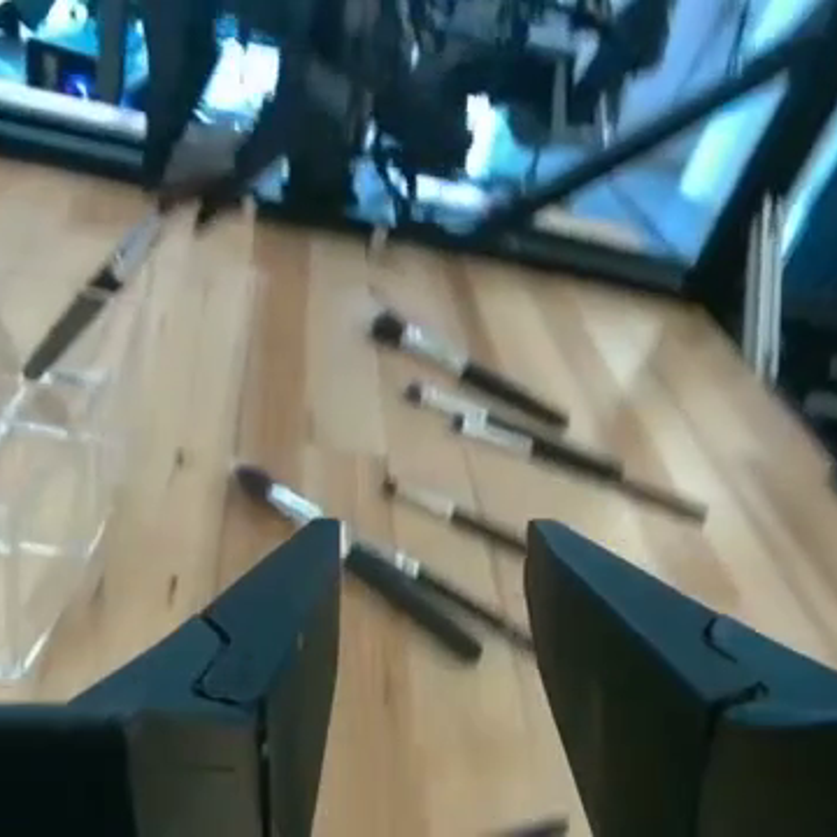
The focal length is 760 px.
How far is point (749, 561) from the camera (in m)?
0.394
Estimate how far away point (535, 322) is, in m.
0.568
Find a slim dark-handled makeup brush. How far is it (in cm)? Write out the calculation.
Position in the image: (394, 333)
Edges: (375, 321), (565, 425)
Apparent span = √((565 - 375)² + (425 - 321)²) = 217 px
True span ≈ 13.5 cm
Depth = focal length · true span / apparent span = 760 · 13.5 / 217 = 47.3 cm
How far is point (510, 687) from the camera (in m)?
0.291
